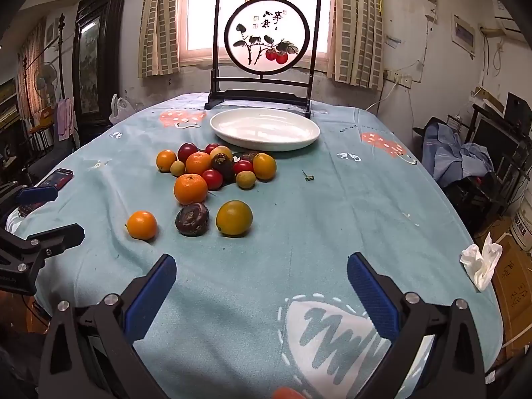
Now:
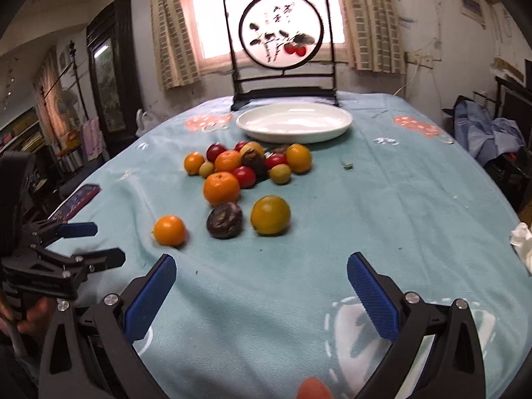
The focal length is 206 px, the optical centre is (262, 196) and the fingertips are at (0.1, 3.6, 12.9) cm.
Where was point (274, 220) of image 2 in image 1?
[237, 223]
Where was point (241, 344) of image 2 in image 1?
[207, 330]
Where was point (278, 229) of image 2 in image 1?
[240, 231]
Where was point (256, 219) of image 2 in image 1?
[221, 220]
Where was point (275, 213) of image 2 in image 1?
[239, 217]
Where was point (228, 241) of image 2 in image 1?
[194, 239]
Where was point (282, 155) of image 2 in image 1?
[249, 161]
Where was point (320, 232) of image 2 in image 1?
[276, 236]
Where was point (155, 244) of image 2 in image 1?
[128, 237]
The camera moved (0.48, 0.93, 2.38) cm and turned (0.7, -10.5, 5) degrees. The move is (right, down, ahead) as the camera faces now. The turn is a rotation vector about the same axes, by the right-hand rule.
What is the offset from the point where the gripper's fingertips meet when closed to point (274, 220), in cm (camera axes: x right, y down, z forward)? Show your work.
Match in image 1: (237, 223)
Lens distortion: small
Without the rotation = (237, 223) rotated by (-0.7, 10.5, -5) degrees = (277, 226)
Disparity in y = 226 - 220 = 6 px, too small to triangulate
Depth by eye: about 19.3 cm
Right of the camera = (x - centre x) * depth / focal length = (274 - 262) * 19.3 / 206 = 1.1 cm
Down from the camera = (y - centre y) * depth / focal length = (220 - 196) * 19.3 / 206 = 2.2 cm
From the fingertips = (right, down, depth) - fingertips = (1.1, 2.2, 19.3) - (0.1, 3.6, 12.9) = (1.0, -1.4, 6.4) cm
Would the fingertips close on that exact spot? no
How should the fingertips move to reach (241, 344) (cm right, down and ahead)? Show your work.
Match in image 1: (207, 330)
Lens distortion: too large to triangulate
Depth by eye: about 10.9 cm
Right of the camera: about -1.4 cm
Down from the camera: about 9.7 cm
From the fingertips = (right, down, depth) - fingertips = (-1.4, 9.7, 10.9) - (0.1, 3.6, 12.9) = (-1.5, 6.1, -2.0) cm
Would the fingertips close on that exact spot? no
